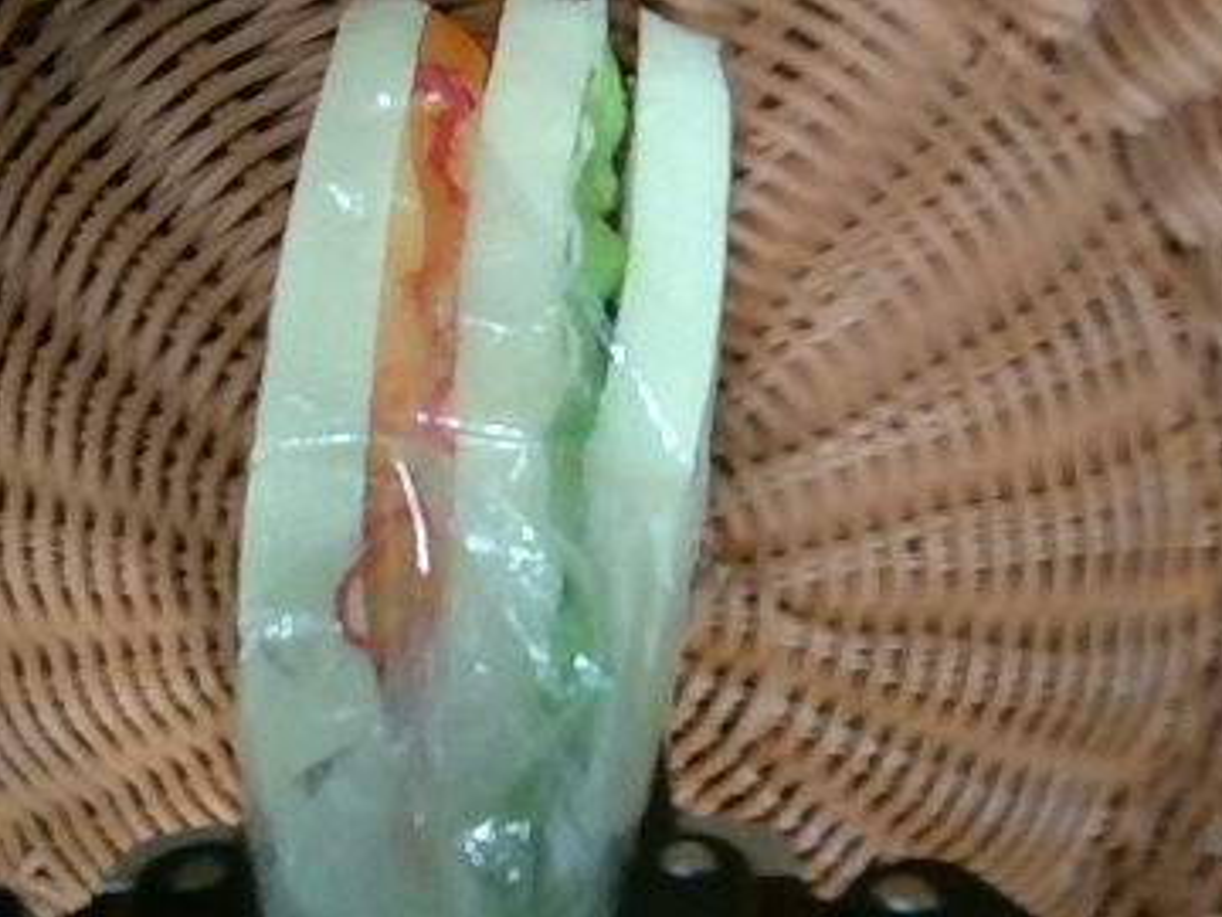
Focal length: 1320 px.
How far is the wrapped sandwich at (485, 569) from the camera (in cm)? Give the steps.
Real size ≈ 5.1 cm
Endpoints: (239, 547), (692, 588)
Size in pixels = √((692 − 239)² + (588 − 547)²) = 455 px
Distance = focal length × real size ÷ size in pixels = 1320 × 5.1 ÷ 455 = 14.8 cm
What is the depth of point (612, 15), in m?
0.190
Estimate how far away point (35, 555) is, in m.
0.211
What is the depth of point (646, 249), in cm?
16.8
